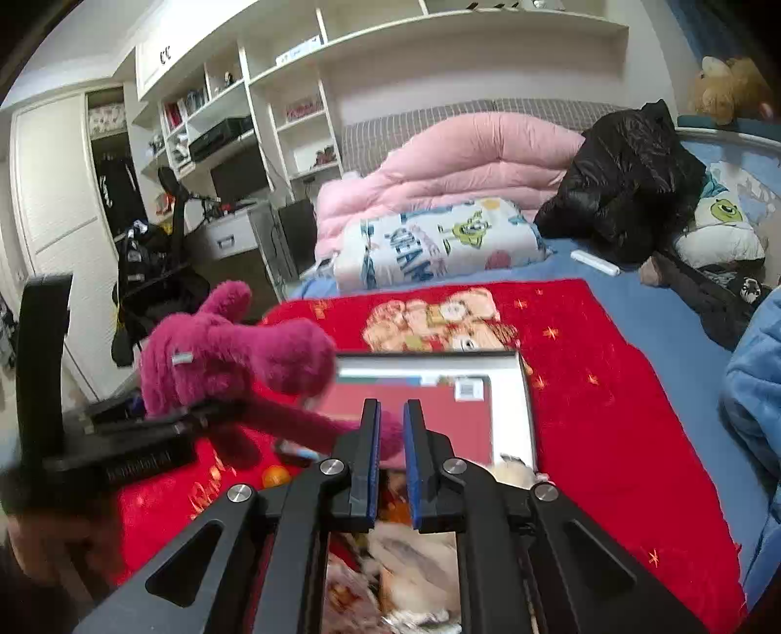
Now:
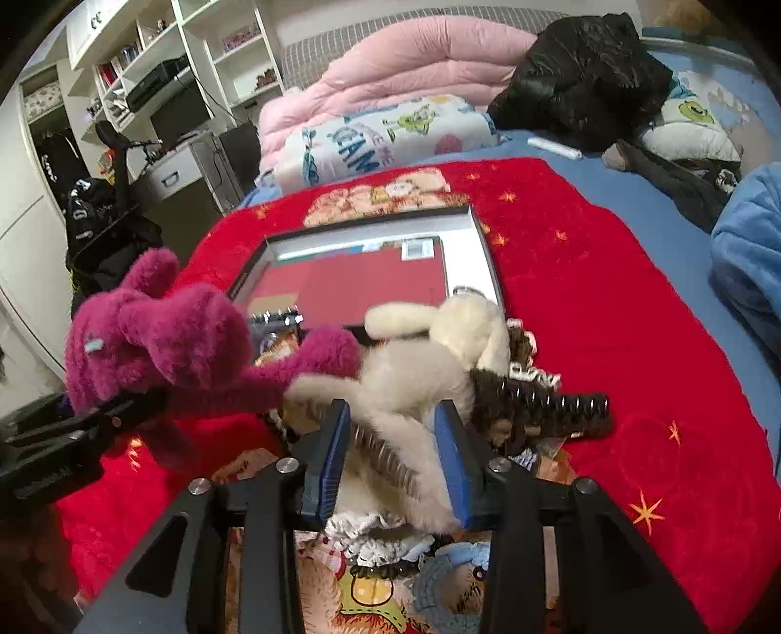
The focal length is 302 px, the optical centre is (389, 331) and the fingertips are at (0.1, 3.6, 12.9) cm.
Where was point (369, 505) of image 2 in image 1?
[422, 604]
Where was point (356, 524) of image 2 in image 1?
[411, 617]
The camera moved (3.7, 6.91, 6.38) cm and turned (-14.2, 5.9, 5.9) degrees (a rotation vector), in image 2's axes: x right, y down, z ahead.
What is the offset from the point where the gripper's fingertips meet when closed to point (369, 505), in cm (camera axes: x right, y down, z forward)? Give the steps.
Same point in image 1: (422, 604)
Lens distortion: too large to triangulate
Estimated depth ≈ 12.9 cm
Right of the camera ≈ -1.0 cm
Down from the camera ≈ 8.5 cm
From the fingertips = (right, down, depth) − fingertips = (-1.0, 8.5, 12.9) − (0.1, 3.6, 12.9) = (-1.1, 4.9, 0.0) cm
Is that point where the fingertips would close? no
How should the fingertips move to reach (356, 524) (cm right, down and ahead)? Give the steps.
Same point in image 1: (411, 617)
Lens distortion: too large to triangulate
Estimated depth ≈ 12.9 cm
Right of the camera ≈ -1.7 cm
Down from the camera ≈ 9.8 cm
From the fingertips = (right, down, depth) − fingertips = (-1.7, 9.8, 12.9) − (0.1, 3.6, 12.9) = (-1.8, 6.2, 0.0) cm
Is that point where the fingertips would close? no
